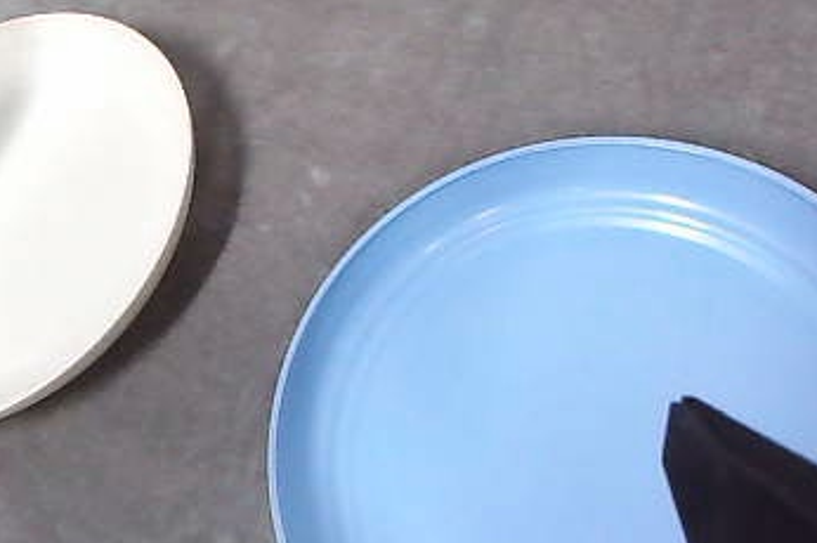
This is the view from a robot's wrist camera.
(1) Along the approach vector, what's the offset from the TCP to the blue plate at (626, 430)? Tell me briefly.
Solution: Around 0.175 metres forward.
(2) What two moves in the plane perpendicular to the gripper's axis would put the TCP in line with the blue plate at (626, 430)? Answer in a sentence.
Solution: Move the gripper 0.108 metres to the right and 0.119 metres down.
